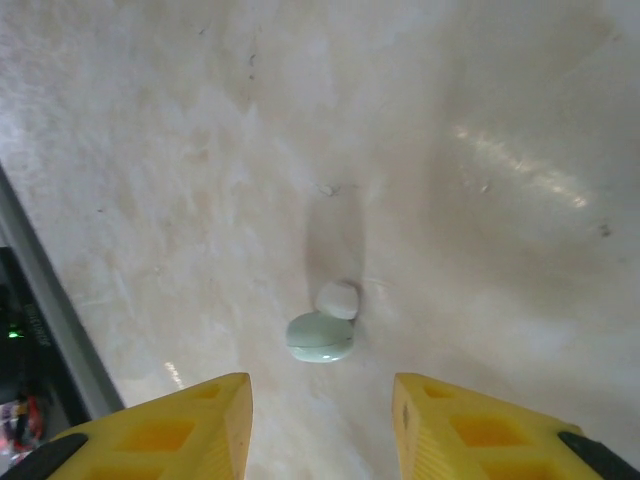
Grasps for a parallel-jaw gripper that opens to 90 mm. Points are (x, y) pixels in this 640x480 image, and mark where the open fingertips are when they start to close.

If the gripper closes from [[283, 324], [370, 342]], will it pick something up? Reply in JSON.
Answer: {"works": true}

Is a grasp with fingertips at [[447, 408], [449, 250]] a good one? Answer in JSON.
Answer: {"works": false, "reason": "misses"}

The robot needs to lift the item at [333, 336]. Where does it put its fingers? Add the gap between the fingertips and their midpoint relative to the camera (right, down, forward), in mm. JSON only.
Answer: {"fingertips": [[321, 277], [324, 387]], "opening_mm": 35, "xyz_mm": [1, 28, 124]}

